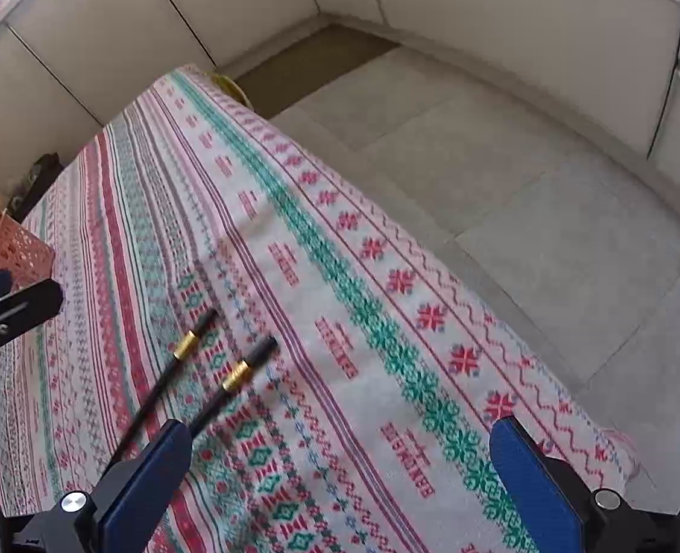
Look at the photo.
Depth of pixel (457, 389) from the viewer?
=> 0.161 m or so.
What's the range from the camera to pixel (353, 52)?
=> Estimated at 0.968 m.
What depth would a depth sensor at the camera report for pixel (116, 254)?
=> About 0.322 m from the camera.
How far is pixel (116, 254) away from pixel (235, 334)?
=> Estimated: 0.197 m.
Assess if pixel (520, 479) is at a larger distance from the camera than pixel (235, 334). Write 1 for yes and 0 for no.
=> 0
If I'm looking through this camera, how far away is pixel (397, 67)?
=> Maybe 0.858 m.
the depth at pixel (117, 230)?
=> 0.342 m.
